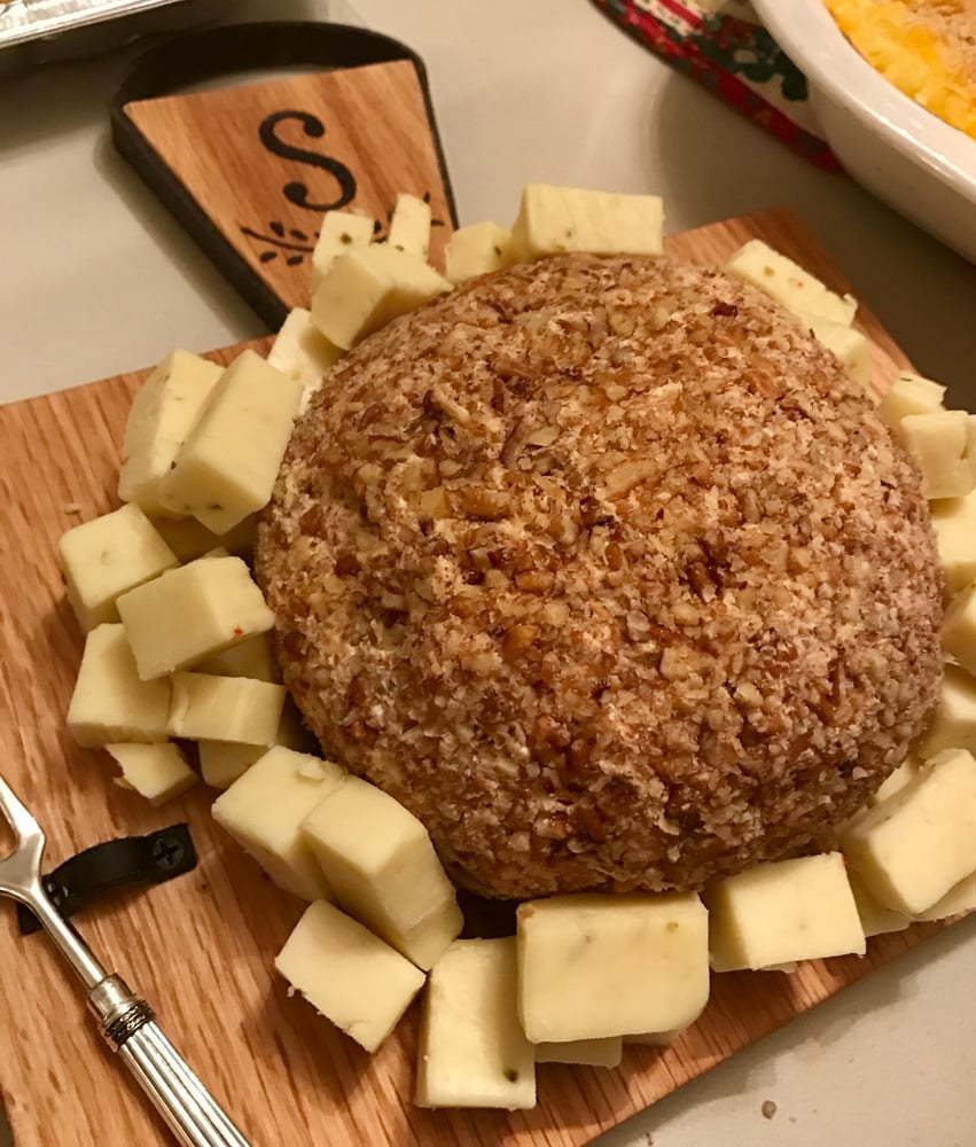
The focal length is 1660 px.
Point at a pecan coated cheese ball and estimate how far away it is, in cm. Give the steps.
Position in the image: (606, 576)
Endpoints: (289, 452), (931, 704)
Apparent span = sqrt((931 - 289)**2 + (704 - 452)**2) = 690 px
Real span ~ 11.9 cm
Distance from the camera = focal length * real span / apparent span = 1660 * 11.9 / 690 = 28.6 cm
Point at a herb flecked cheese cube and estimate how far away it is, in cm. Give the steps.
Position in the image: (384, 868)
Endpoints: (329, 793), (442, 953)
Apparent span = sqrt((442 - 329)**2 + (953 - 793)**2) = 196 px
Real span ~ 3.3 cm
Distance from the camera = focal length * real span / apparent span = 1660 * 3.3 / 196 = 27.9 cm
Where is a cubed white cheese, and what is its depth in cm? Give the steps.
Position in the image: (610, 965)
Endpoints: (518, 976), (707, 951)
Apparent span = sqrt((707 - 518)**2 + (976 - 951)**2) = 191 px
Real span ~ 3.2 cm
Distance from the camera = focal length * real span / apparent span = 1660 * 3.2 / 191 = 27.8 cm
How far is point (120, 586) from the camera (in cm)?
30.3
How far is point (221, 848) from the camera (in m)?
0.300
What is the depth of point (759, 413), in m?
0.293
